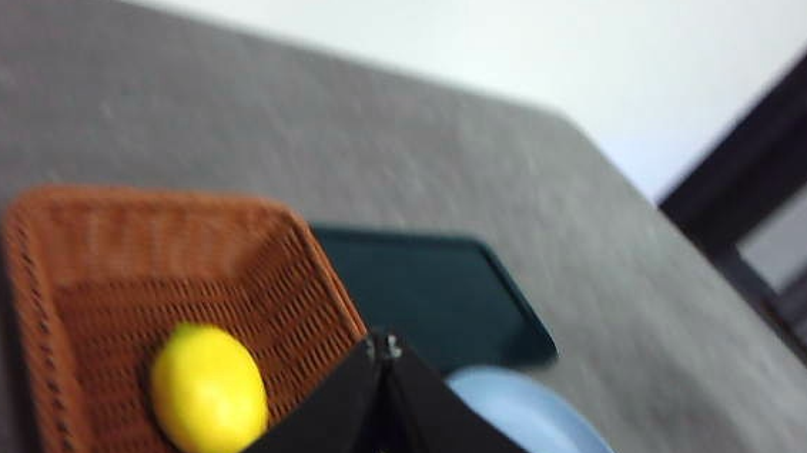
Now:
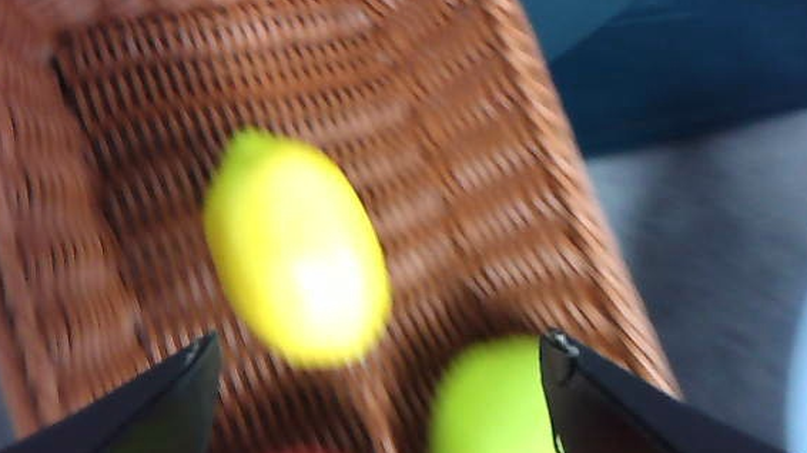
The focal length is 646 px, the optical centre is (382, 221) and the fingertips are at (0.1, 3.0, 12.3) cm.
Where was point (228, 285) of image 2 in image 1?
[170, 403]
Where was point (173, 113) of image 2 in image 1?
[127, 332]
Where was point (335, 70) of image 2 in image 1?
[227, 316]
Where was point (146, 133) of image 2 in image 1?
[109, 342]
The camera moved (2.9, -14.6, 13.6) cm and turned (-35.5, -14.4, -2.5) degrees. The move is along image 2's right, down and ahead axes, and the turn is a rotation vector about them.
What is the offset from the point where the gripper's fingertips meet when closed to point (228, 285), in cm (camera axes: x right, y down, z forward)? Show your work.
Match in image 1: (170, 403)
Lens distortion: small
Corrected for the turn = (170, 403) rotated by (35.5, 14.4, 2.5) degrees = (343, -18)
Shift in y = -18 − 285 = -303 px
Pixels from centre = -18 − 221 = -239 px
Depth = (focal length × move down − pixels from centre × move ahead) ÷ shift = (646 × (-14.6) − (-239) × 13.6) ÷ (-303) = (-9431.6 − (-3250.4)) ÷ (-303) = -6181.2 ÷ (-303) = 20.4 cm
Right of the camera = (x − centre x) × depth ÷ focal length = (228 − 382) × 20.4 ÷ 646 = -4.9 cm
Down from the camera = (y − centre y) × depth ÷ focal length = (285 − 221) × 20.4 ÷ 646 = 2.0 cm
From the fingertips = (right, down, depth) − fingertips = (-4.9, 2.0, 20.4) − (0.1, 3.0, 12.3) = (-5.0, -1.0, 8.1) cm
Would the fingertips close on that exact spot? no
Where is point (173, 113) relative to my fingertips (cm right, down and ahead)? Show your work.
Match in image 1: (127, 332)
Lens distortion: small
Corrected for the turn = (127, 332) rotated by (35.5, 14.4, 2.5) degrees = (295, -95)
Shift in y = -95 − 113 = -208 px
Pixels from centre = -95 − 221 = -316 px
Depth = (focal length × move down − pixels from centre × move ahead) ÷ shift = (646 × (-14.6) − (-316) × 13.6) ÷ (-208) = (-9431.6 − (-4297.6)) ÷ (-208) = -5134 ÷ (-208) = 24.7 cm
Right of the camera = (x − centre x) × depth ÷ focal length = (173 − 382) × 24.7 ÷ 646 = -8.0 cm
Down from the camera = (y − centre y) × depth ÷ focal length = (113 − 221) × 24.7 ÷ 646 = -4.1 cm
From the fingertips = (right, down, depth) − fingertips = (-8.0, -4.1, 24.7) − (0.1, 3.0, 12.3) = (-8.1, -7.1, 12.4) cm
Would the fingertips close on that exact spot? no
